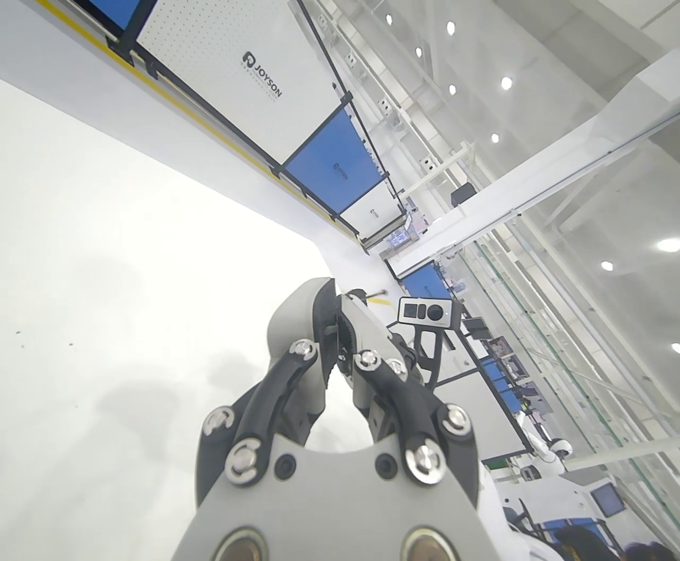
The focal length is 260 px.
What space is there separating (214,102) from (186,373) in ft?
6.561

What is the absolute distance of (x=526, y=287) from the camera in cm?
420.4

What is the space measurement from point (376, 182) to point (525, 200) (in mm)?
1533

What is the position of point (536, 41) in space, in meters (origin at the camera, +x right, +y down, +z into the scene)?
(2.172, -2.703, 2.404)

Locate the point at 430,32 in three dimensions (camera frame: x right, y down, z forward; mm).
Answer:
(1452, -3922, 3490)

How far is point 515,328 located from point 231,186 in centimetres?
490.9

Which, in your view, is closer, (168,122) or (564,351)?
(168,122)

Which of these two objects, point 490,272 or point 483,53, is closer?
point 483,53

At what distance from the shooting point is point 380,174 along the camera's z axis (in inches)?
100.81

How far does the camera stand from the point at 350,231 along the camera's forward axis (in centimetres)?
338.5

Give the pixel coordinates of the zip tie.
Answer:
(366, 291)

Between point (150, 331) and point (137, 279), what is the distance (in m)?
0.061

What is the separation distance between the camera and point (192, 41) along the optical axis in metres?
1.283

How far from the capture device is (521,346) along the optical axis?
4.219 m

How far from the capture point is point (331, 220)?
3016mm

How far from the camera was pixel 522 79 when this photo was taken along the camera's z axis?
2782mm

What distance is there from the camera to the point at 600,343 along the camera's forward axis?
11.617 ft
